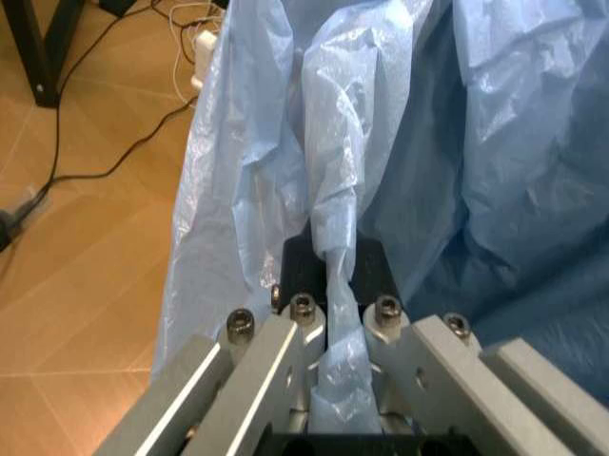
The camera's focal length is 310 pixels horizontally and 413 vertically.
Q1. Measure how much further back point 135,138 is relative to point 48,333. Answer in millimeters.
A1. The depth gap between point 48,333 and the farther point 135,138 is 318 millimetres.

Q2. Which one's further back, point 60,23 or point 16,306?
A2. Between point 60,23 and point 16,306, the object deeper in the scene is point 60,23.

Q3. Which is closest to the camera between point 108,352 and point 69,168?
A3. Between point 108,352 and point 69,168, the one closer to the camera is point 108,352.

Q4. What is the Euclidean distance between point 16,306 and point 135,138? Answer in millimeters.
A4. The real-world distance between point 16,306 and point 135,138 is approximately 496 millimetres.

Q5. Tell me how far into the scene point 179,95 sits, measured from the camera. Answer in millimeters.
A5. The depth of point 179,95 is 1185 millimetres.

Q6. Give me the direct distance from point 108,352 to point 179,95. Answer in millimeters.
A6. Measured point to point, point 108,352 and point 179,95 are 759 millimetres apart.

